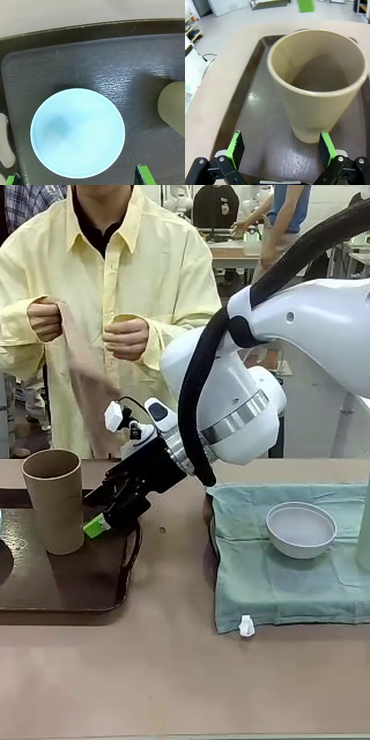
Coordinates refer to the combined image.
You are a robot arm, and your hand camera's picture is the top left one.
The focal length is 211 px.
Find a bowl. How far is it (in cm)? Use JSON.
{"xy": [78, 133], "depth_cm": 28.4}
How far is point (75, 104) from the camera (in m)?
0.260
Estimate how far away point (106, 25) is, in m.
0.256
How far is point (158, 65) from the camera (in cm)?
28.5
